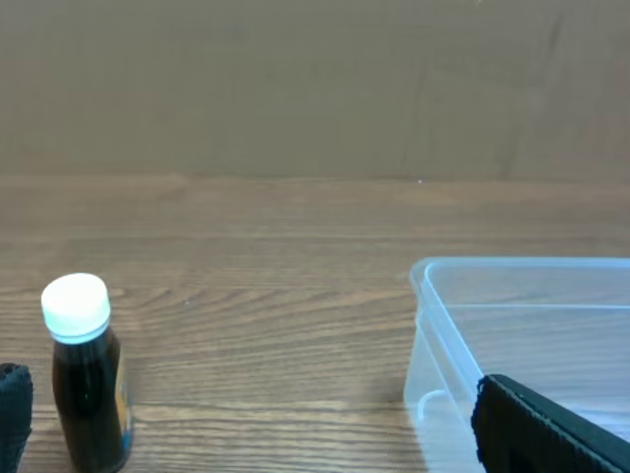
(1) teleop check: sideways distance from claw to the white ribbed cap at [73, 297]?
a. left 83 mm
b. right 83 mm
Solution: a
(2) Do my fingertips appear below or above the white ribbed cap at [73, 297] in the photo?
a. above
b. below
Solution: b
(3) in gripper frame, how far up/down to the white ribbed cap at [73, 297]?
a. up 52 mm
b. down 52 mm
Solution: b
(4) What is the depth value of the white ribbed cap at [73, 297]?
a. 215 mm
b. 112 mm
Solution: a
